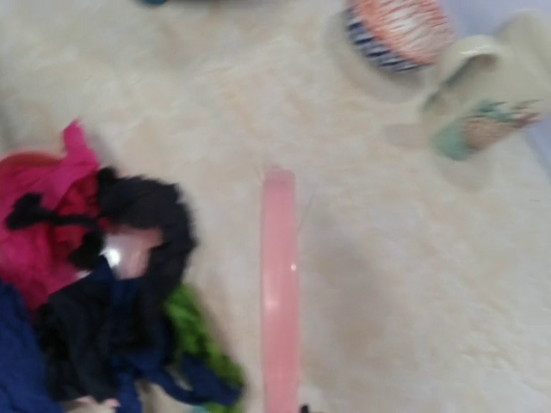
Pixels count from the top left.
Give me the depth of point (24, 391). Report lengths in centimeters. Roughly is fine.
20 cm
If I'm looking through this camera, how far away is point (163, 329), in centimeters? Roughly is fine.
25 cm
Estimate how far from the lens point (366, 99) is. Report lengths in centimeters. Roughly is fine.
41 cm
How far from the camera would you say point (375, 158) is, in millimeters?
387 mm
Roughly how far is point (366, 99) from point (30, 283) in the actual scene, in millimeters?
325 mm
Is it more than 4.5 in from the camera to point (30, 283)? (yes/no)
yes
